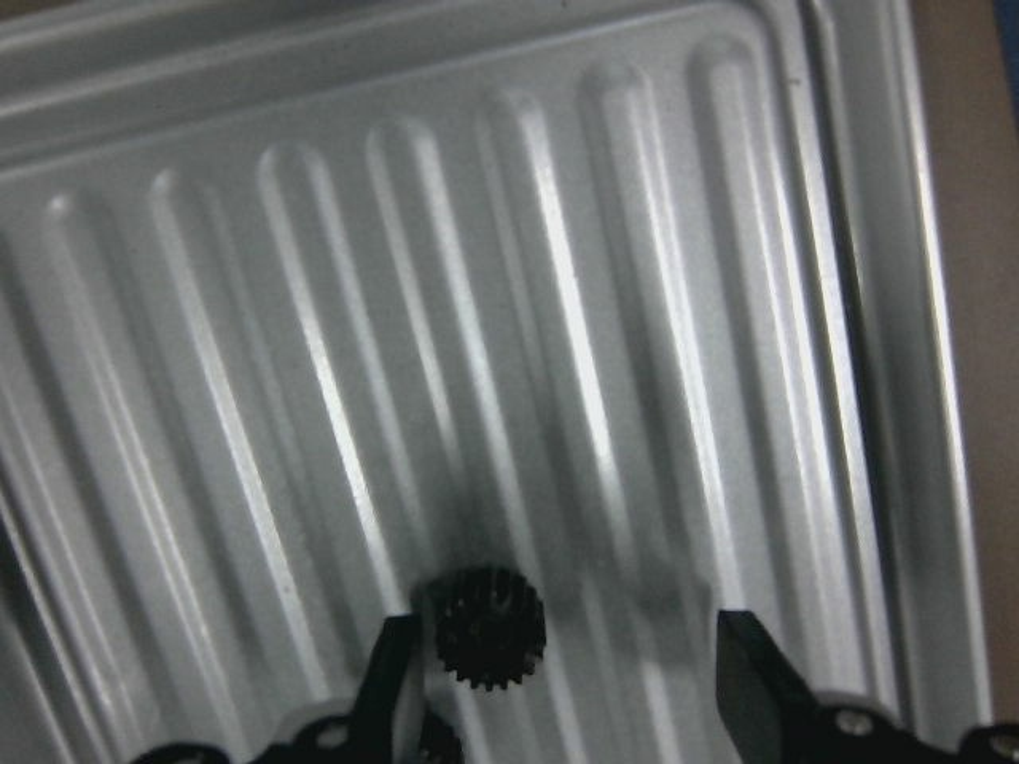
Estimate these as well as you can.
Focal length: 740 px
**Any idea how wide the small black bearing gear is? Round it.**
0.02 m

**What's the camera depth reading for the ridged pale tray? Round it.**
0.14 m

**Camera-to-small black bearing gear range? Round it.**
0.15 m

